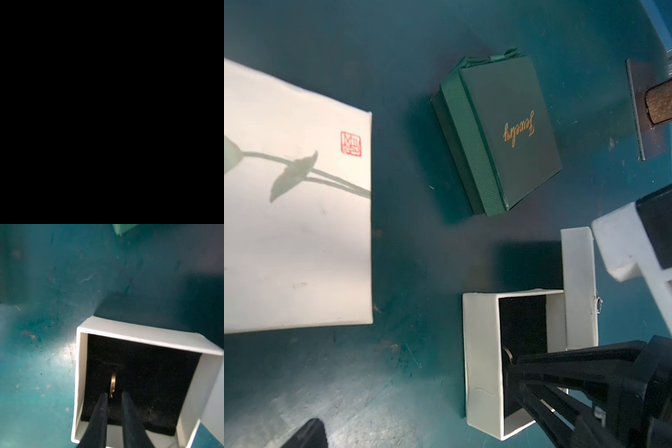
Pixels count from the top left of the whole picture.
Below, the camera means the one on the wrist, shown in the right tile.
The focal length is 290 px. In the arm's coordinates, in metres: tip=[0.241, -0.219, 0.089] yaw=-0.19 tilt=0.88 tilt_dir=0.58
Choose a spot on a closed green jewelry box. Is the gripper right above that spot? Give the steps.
Closed green jewelry box: at (502, 134)
Spot straight below the gripper: (356, 365)
Error right in the image: about 0.076 m
Error up in the image: about 0.129 m
Image right, in the arm's axes = (cos(yaw), sin(yaw)) = (cos(-0.19), sin(-0.19)) = (0.982, -0.189)
Image up, in the arm's axes = (-sin(yaw), cos(yaw)) = (0.189, 0.982)
Move = error right * image right + error up * image up = 0.076 * (0.982, -0.189) + 0.129 * (0.189, 0.982) = (0.099, 0.112) m
Target = tip + move = (0.241, -0.219) + (0.099, 0.112) = (0.340, -0.107) m
Length of the move = sqrt(0.099^2 + 0.112^2) = 0.149 m
Lined up (within 0.02 m)? 0.149 >= 0.02, so no
